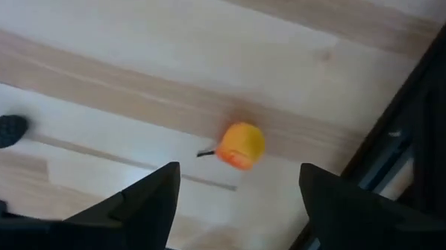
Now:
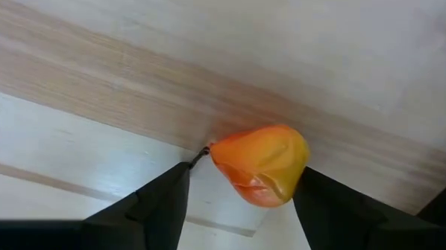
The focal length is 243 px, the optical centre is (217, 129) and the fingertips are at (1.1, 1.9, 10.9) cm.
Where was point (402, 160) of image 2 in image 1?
[325, 135]
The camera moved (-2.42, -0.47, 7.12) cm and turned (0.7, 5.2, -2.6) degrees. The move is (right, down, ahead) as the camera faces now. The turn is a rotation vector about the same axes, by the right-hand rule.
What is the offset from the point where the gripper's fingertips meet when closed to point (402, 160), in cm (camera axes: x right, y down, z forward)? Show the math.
In image 1: (325, 135)
Lens distortion: small
Corrected for the turn = (325, 135) rotated by (-0.7, -5.2, 2.6) degrees = (299, 142)
Disparity in x = 299 - 402 = -103 px
Pixels from centre = 299 - 217 = 82 px
Depth = (focal length * move right - pixels from centre * move ahead) / disparity = (243 * (-2.42) - 82 * 7.12) / (-103) = (-588.06 - 583.84) / (-103) = -1171.9 / (-103) = 11.4 cm
Right of the camera = (x - centre x) * depth / focal length = (402 - 217) * 11.4 / 243 = 8.7 cm
Down from the camera = (y - centre y) * depth / focal length = (160 - 129) * 11.4 / 243 = 1.5 cm
Offset = (right, down, depth) - fingertips = (8.7, 1.5, 11.4) - (1.1, 1.9, 10.9) = (7.6, -0.4, 0.5) cm
Between the fingers? no
